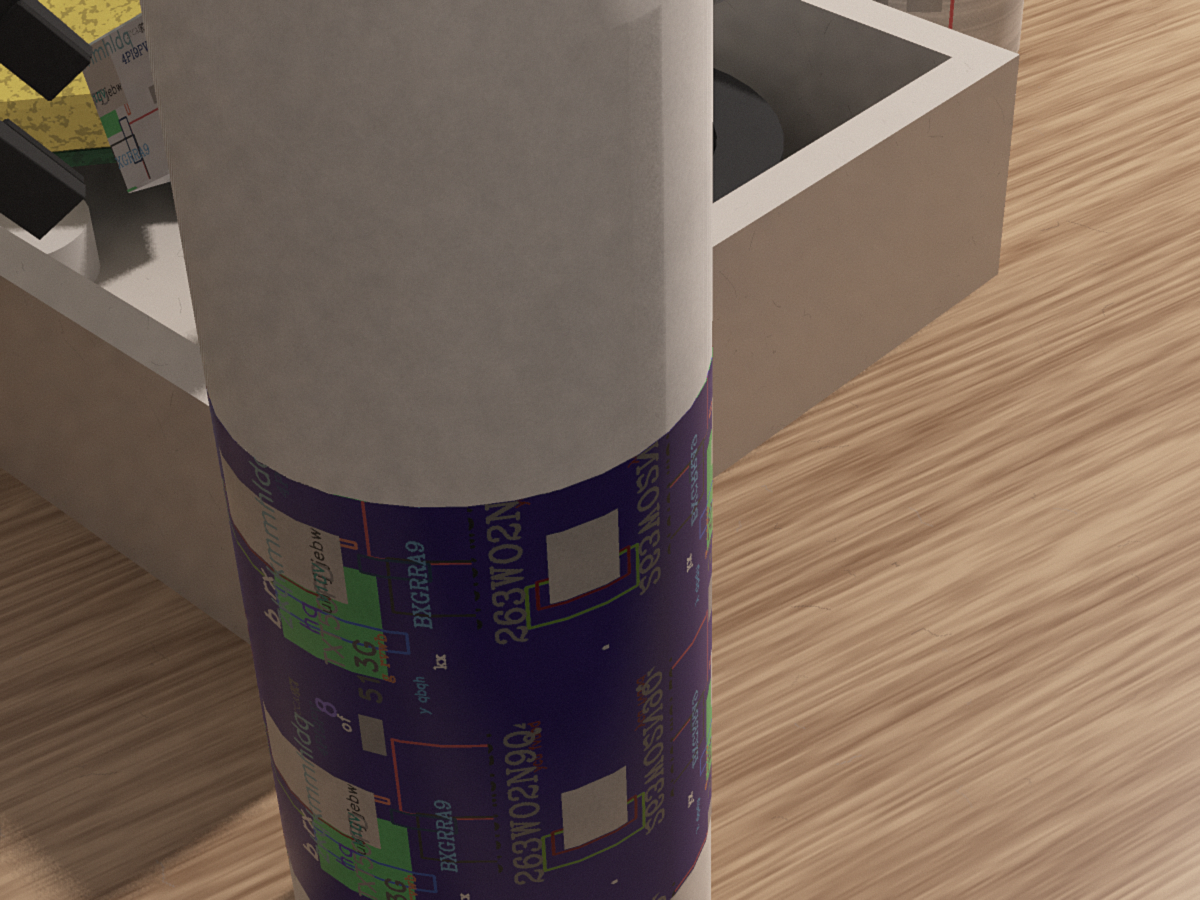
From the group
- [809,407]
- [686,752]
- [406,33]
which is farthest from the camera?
[809,407]

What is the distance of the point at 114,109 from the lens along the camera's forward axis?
554mm

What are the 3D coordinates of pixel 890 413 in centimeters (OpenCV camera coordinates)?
(8.2, -1.0, 61.9)

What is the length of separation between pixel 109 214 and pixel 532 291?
0.416m

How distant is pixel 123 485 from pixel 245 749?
8.1cm

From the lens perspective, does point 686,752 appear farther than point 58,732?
No

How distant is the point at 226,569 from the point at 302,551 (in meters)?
0.182

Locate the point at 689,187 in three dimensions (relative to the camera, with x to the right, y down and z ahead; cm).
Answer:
(1.4, -4.1, 34.0)

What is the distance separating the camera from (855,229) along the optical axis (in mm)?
600

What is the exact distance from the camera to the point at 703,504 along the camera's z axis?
0.387 metres

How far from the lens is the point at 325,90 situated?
0.996 feet

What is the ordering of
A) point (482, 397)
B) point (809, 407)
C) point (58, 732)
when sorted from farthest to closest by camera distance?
point (809, 407) → point (58, 732) → point (482, 397)

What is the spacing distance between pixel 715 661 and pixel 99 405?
0.166 metres

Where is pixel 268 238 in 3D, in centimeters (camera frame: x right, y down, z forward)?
(-4.9, -3.1, 32.5)

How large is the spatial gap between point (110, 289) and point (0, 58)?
26.4cm

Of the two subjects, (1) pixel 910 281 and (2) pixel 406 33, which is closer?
(2) pixel 406 33

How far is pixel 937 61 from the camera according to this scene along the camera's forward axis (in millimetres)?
632

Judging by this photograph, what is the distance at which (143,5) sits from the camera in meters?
0.325

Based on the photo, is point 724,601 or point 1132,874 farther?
point 724,601

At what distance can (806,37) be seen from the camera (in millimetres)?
664

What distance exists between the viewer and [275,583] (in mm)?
375

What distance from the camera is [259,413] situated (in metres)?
0.351

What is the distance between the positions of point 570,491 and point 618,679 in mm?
46
